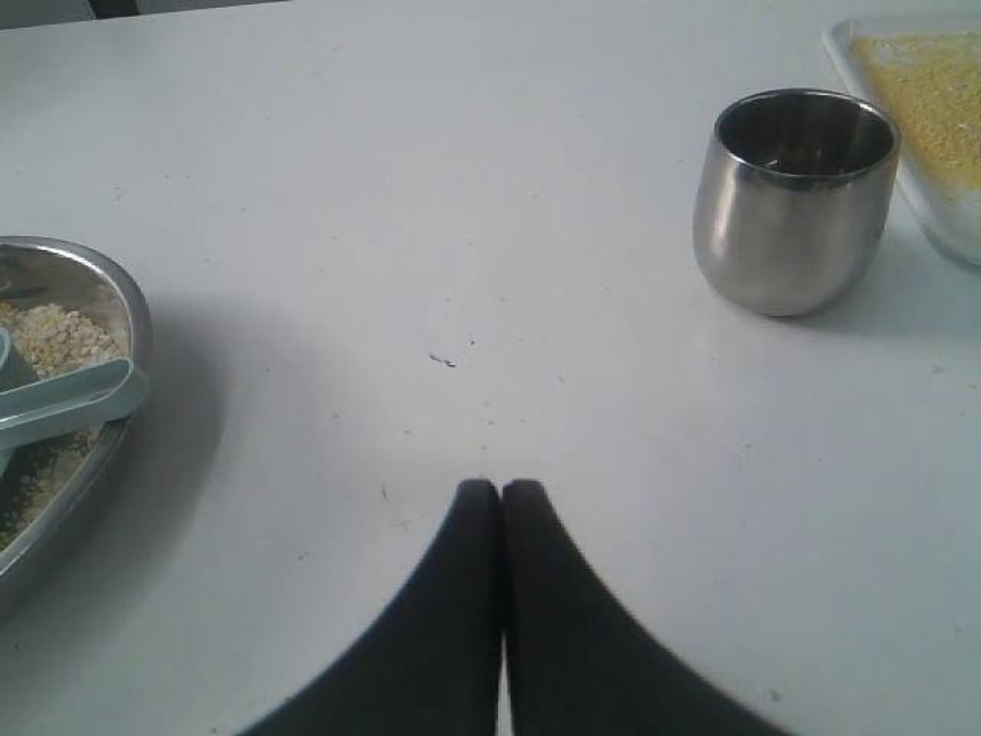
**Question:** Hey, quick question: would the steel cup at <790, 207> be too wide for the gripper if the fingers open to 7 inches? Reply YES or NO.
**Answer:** NO.

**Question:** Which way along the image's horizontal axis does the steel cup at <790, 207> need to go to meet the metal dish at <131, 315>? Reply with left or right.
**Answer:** Left.

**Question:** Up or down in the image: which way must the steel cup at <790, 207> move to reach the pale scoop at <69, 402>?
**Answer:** Down.

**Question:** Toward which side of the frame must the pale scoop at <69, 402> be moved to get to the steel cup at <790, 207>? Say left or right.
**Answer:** Right.

